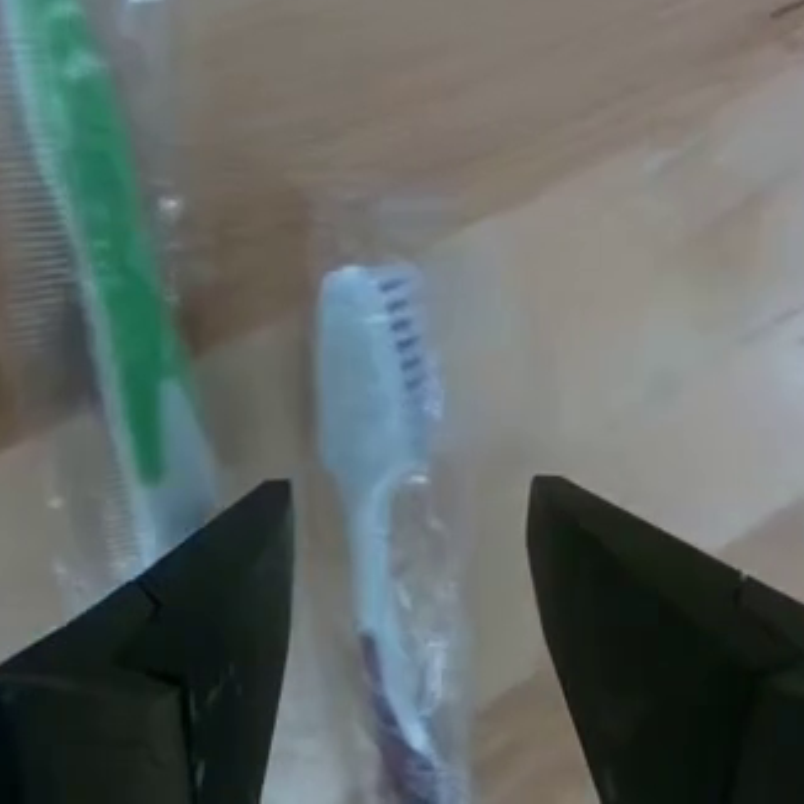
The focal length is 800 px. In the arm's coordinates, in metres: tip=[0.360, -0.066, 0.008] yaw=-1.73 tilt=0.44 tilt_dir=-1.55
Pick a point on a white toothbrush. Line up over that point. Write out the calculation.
White toothbrush: pixel (368, 445)
Going straight down, the gripper lands at: (404, 493)
Gap right in the picture ≈ -0.005 m
Gap up in the picture ≈ 0.008 m
Picture right, in the arm's axes = (cos(yaw), sin(yaw)) = (cos(-1.73), sin(-1.73)) = (-0.159, -0.987)
Picture up, in the arm's axes = (-sin(yaw), cos(yaw)) = (0.987, -0.159)
Move = gap right × picture right + gap up × picture up = -0.005 × (-0.159, -0.987) + 0.008 × (0.987, -0.159) = (0.009, 0.004) m
New position = tip + move = (0.360, -0.066) + (0.009, 0.004) = (0.369, -0.062) m
Distance to move = √(0.009² + 0.004²) = 0.010 m
Lined up before moving (within 0.02 m)? 0.010 < 0.02, so yes
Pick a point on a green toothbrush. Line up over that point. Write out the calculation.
Green toothbrush: pixel (109, 265)
Going straight down, the gripper lands at: (404, 493)
Gap right in the picture ≈ -0.037 m
Gap up in the picture ≈ 0.034 m
Picture right, in the arm's axes = (cos(yaw), sin(yaw)) = (cos(-1.73), sin(-1.73)) = (-0.159, -0.987)
Picture up, in the arm's axes = (-sin(yaw), cos(yaw)) = (0.987, -0.159)
Move = gap right × picture right + gap up × picture up = -0.037 × (-0.159, -0.987) + 0.034 × (0.987, -0.159) = (0.039, 0.031) m
New position = tip + move = (0.360, -0.066) + (0.039, 0.031) = (0.399, -0.035) m
Distance to move = √(0.039² + 0.031²) = 0.050 m
Lined up before moving (within 0.02 m)? 0.050 ≥ 0.02, so no
